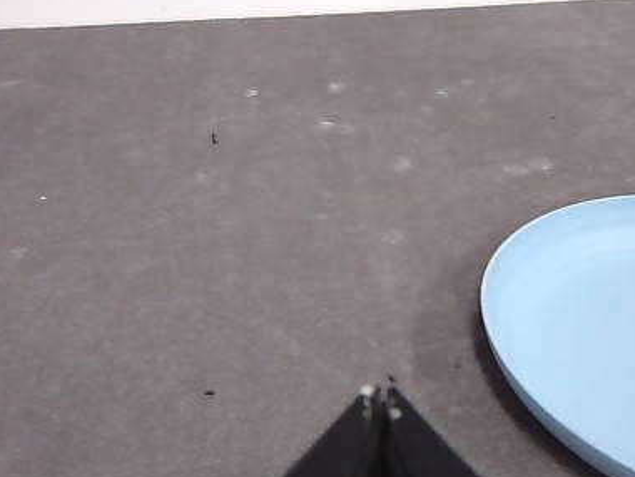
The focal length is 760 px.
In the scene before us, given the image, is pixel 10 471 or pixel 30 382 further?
pixel 30 382

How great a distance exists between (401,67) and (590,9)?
25.4cm

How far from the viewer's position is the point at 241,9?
73.5 centimetres

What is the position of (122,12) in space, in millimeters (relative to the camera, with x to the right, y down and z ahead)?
(-177, -207, 723)

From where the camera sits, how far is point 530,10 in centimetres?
74.6

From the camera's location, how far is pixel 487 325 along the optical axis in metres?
0.30

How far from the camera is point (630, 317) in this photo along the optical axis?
1.070ft

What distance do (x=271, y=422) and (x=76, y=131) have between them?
1.025 ft

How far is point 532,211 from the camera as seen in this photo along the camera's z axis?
1.379ft

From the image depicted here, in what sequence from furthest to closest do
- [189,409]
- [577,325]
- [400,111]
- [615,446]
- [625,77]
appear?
1. [625,77]
2. [400,111]
3. [577,325]
4. [189,409]
5. [615,446]

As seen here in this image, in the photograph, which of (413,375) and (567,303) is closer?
(413,375)

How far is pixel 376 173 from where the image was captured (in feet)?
1.52

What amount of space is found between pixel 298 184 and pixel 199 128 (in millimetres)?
111

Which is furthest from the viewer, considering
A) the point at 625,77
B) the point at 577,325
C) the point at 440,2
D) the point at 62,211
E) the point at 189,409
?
the point at 440,2

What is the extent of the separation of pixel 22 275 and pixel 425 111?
29.4cm

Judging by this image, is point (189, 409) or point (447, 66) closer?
point (189, 409)

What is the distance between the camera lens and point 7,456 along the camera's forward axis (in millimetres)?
283

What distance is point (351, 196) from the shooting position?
0.44 m

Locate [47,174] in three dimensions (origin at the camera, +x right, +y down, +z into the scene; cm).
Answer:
(-16.0, -3.8, 47.2)

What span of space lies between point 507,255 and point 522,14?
1.566 feet

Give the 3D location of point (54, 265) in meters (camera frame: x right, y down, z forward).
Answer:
(-0.129, 0.013, 0.388)

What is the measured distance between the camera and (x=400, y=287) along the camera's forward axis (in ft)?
1.19

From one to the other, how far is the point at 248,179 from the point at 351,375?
0.18 m
